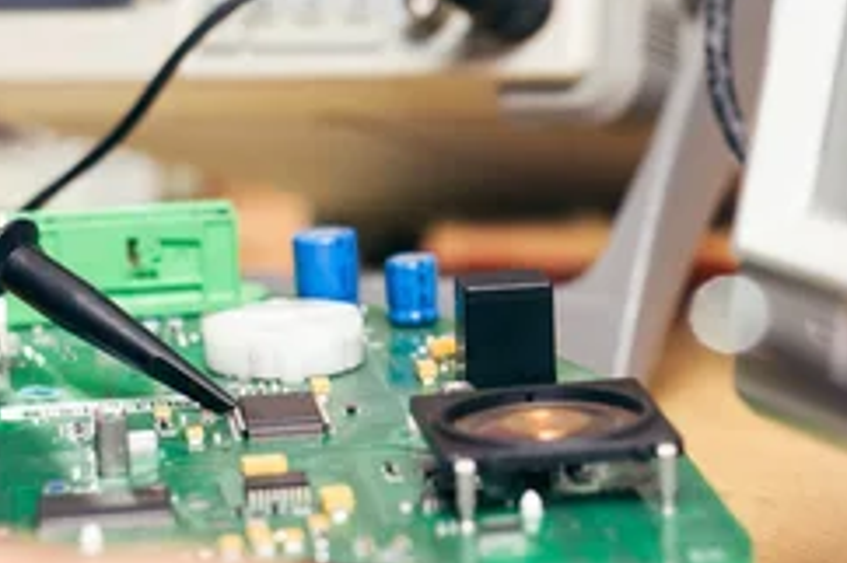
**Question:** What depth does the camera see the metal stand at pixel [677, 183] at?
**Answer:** 56.2 centimeters

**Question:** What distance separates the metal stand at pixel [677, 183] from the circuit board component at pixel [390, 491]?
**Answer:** 16.7 centimeters

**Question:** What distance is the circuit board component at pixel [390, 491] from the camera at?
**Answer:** 41.3 centimeters

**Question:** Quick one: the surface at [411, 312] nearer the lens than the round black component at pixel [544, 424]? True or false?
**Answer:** false

